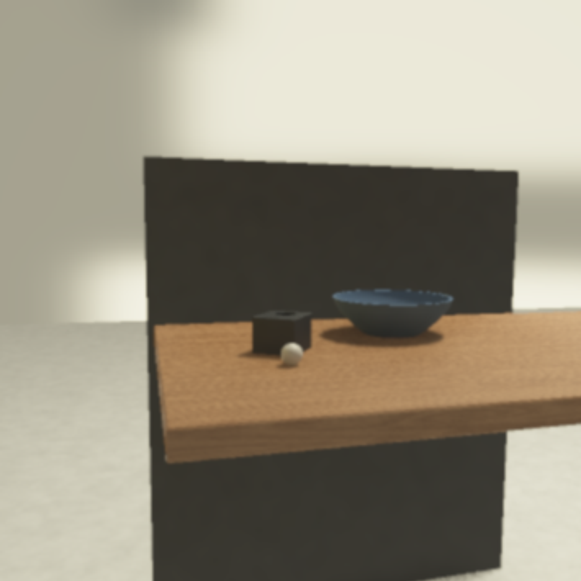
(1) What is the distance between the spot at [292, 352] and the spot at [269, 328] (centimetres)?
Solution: 7.6
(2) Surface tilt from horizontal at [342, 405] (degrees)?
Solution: 0
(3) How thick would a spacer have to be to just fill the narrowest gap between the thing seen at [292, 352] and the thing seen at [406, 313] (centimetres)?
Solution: 14.6
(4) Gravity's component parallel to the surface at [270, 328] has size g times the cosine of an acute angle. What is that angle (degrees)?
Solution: 1
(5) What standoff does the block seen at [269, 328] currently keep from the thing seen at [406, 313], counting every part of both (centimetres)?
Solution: 7.6
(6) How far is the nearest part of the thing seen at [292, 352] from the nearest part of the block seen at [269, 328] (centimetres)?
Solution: 1.5
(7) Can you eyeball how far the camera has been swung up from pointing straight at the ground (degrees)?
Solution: 83
